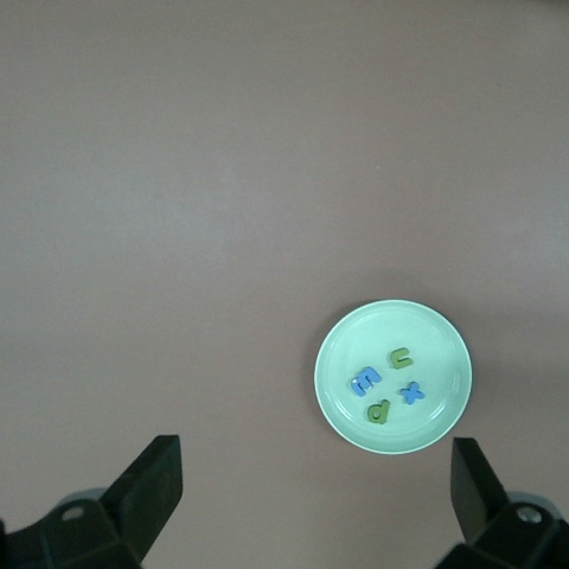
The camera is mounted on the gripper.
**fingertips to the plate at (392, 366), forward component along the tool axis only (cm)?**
roughly 43.4 centimeters

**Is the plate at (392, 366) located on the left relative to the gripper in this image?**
no

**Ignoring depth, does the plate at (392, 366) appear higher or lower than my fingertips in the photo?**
higher

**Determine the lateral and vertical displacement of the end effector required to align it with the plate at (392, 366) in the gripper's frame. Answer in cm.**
7.2 centimeters to the right, 7.8 centimeters down

